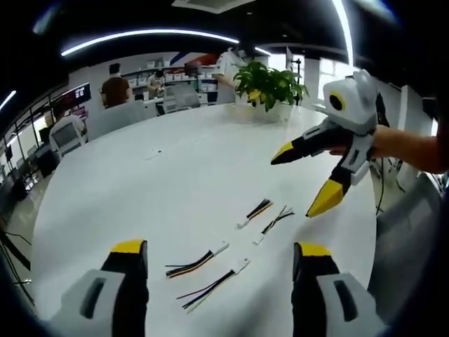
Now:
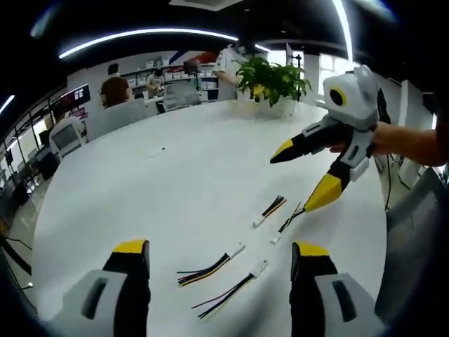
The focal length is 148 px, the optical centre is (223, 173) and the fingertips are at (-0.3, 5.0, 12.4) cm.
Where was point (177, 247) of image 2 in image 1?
[167, 243]
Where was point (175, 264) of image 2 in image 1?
[164, 258]
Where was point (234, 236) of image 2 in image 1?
[219, 235]
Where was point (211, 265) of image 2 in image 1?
[196, 260]
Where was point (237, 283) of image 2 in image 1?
[218, 279]
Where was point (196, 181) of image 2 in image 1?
[190, 183]
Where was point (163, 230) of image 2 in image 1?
[156, 227]
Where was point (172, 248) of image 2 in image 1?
[163, 243]
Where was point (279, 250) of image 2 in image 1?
[262, 250]
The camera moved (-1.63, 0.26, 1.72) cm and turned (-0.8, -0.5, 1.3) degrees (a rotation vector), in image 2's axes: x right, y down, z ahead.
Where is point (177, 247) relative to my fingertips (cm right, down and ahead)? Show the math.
In image 1: (167, 243)
Lens distortion: too large to triangulate
Depth: about 17.0 cm
Right of the camera: about -6.1 cm
Down from the camera: about 9.8 cm
From the fingertips = (right, down, depth) - fingertips = (-6.1, 9.8, 17.0) - (-0.3, 5.0, 12.4) = (-5.8, 4.8, 4.6) cm
Between the fingers? no
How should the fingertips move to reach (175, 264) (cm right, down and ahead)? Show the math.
In image 1: (164, 258)
Lens distortion: too large to triangulate
Depth: about 15.0 cm
Right of the camera: about -6.0 cm
Down from the camera: about 11.2 cm
From the fingertips = (right, down, depth) - fingertips = (-6.0, 11.2, 15.0) - (-0.3, 5.0, 12.4) = (-5.7, 6.2, 2.6) cm
Between the fingers? no
